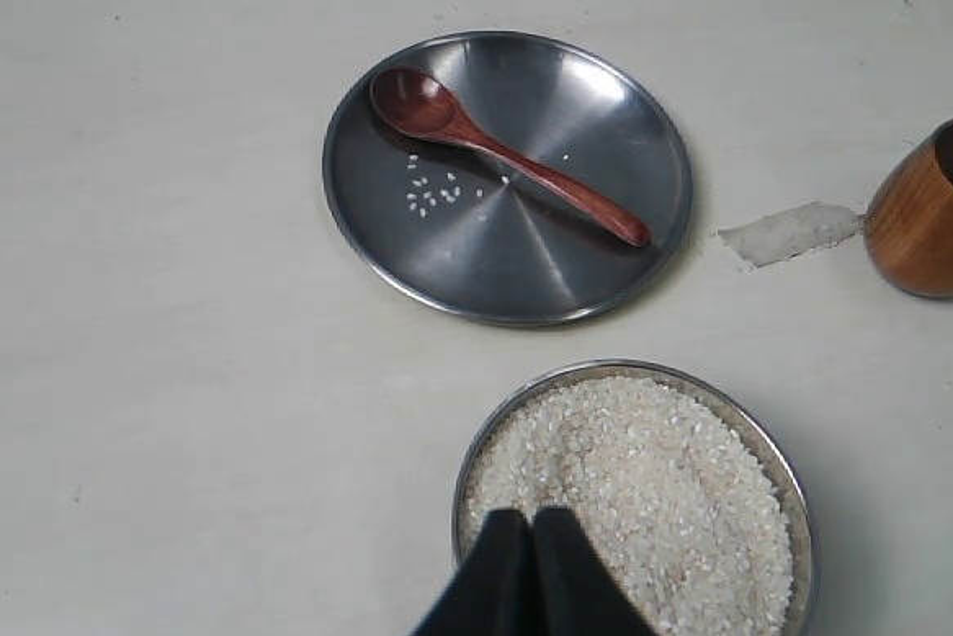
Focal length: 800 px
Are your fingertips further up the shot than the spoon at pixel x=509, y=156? No.
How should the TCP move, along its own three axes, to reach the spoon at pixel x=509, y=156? 0.8 cm to the left, 1.9 cm up and 35.0 cm forward from the fingertips.
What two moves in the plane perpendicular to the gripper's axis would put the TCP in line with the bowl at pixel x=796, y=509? In the end effector's frame, pointing the fingers straight at the bowl at pixel x=796, y=509 calls for a shift of 10.6 cm to the right and 9.6 cm down.
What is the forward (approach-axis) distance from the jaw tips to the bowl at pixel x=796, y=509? 17.5 cm ahead.
